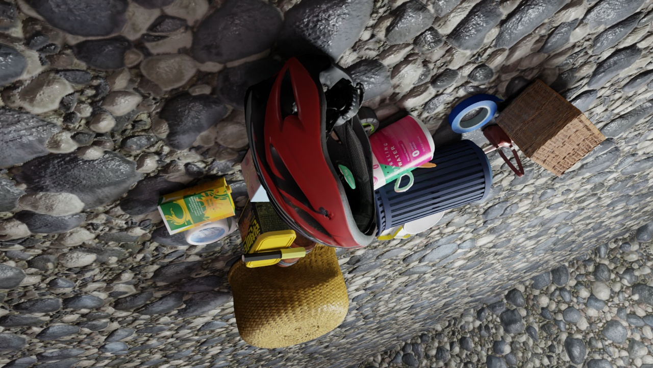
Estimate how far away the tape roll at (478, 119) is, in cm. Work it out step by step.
Edges: (450, 125), (502, 99)
Real size ≈ 10.9 cm
Size in pixels = sqrt((502 - 450)^2 + (125 - 99)^2) = 58 px
Focal length ≈ 470 px
Depth = focal length * real size / size in pixels = 470 * 10.9 / 58 = 88.3 cm
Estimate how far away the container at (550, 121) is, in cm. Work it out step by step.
Edges: (516, 97), (579, 160)
Real size ≈ 17.3 cm
Size in pixels = sqrt((579 - 516)^2 + (160 - 97)^2) = 89 px
Depth = focal length * real size / size in pixels = 470 * 17.3 / 89 = 91.4 cm
